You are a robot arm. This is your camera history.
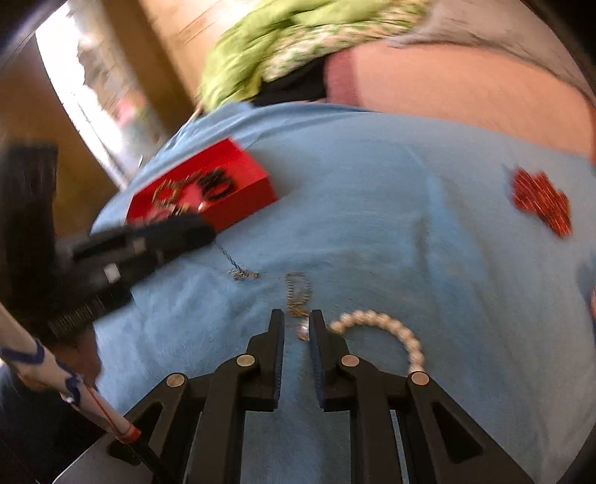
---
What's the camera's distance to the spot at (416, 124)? 13 in from the camera.
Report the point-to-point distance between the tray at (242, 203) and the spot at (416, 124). 14 in
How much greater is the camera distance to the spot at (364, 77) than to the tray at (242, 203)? About 5 in further away.
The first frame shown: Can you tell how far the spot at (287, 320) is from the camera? The camera is 7 in from the spot at (287, 320).
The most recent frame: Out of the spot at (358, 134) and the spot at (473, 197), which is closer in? I'd say the spot at (473, 197).
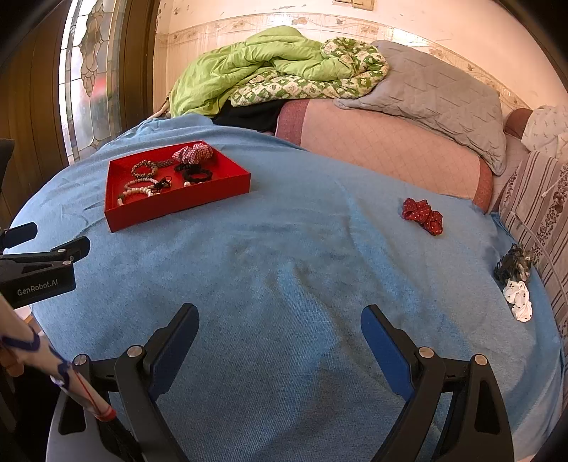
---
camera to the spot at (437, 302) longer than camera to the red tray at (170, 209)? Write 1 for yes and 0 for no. 0
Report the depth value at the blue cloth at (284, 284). The blue cloth at (284, 284) sits about 9 in away.
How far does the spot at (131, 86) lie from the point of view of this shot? 29 in.
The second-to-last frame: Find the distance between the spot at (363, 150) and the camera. About 12 in from the camera.
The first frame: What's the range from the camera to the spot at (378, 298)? Somewhere near 6 in.
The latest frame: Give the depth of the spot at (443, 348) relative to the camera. Depth: 6 in.
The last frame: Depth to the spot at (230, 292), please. Depth: 8 in.
